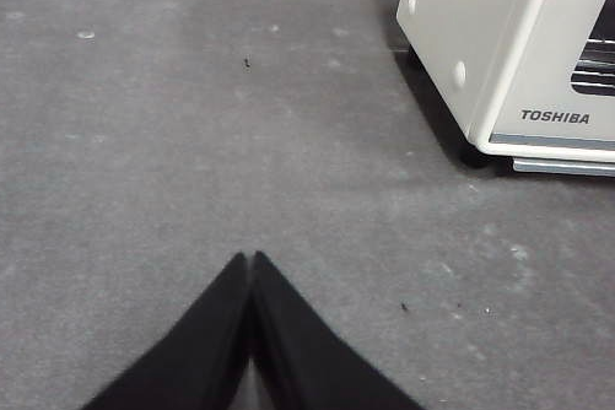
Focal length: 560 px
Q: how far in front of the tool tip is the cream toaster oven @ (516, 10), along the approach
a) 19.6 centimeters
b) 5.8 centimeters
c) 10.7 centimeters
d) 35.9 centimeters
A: a
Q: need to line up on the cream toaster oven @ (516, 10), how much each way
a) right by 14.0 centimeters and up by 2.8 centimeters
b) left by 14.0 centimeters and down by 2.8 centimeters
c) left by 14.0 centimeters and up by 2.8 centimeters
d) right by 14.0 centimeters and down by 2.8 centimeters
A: a
